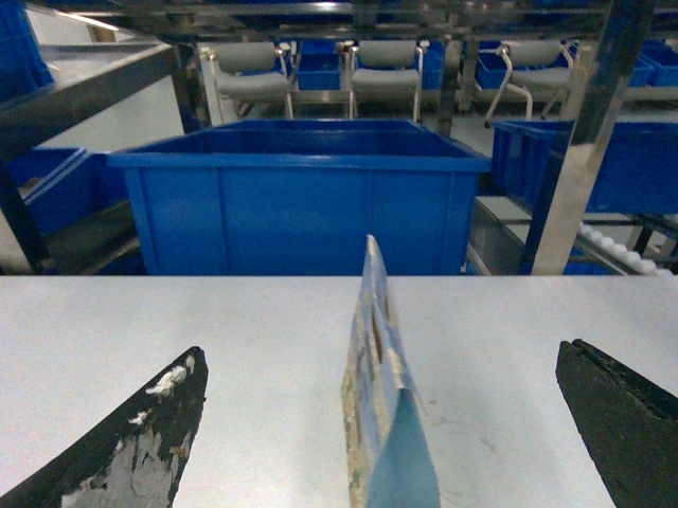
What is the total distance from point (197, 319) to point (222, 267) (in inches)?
5.47

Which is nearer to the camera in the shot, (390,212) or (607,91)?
(607,91)

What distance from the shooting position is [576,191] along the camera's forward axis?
0.44 m

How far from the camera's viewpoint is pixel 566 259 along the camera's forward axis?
49.2 cm

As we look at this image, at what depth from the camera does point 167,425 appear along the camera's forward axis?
80mm

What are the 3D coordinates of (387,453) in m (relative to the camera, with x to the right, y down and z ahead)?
(0.018, 0.092, 0.205)

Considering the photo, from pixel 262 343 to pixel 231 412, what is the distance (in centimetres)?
8.2

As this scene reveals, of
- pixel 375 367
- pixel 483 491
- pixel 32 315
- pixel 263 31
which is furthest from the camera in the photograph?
pixel 263 31

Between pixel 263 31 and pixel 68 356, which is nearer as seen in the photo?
pixel 68 356

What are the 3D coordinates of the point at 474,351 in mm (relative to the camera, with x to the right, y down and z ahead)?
(118, 84, 405)

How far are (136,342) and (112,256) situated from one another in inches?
14.40

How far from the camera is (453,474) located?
0.30m

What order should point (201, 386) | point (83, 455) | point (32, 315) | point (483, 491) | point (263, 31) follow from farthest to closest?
point (263, 31) > point (32, 315) > point (483, 491) > point (201, 386) > point (83, 455)

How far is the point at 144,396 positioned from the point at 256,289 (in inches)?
16.16

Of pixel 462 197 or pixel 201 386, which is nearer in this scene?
pixel 201 386

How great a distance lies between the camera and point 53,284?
495 millimetres

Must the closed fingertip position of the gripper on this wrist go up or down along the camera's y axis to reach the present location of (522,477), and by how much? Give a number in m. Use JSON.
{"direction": "down", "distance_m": 0.129}

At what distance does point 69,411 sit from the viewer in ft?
1.16

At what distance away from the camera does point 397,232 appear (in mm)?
550

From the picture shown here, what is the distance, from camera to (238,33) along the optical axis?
873mm

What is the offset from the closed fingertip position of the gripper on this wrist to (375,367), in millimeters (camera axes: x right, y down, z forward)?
(5, 33, 128)

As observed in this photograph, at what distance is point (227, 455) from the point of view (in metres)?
0.31

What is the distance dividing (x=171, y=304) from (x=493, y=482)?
358 millimetres

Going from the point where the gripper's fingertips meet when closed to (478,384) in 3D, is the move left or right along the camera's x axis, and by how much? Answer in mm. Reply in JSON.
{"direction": "right", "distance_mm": 103}

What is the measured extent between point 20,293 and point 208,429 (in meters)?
0.32

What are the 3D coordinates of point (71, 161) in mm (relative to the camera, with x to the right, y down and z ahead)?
(-834, -309, 1274)

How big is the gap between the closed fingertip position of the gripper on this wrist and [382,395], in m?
0.12
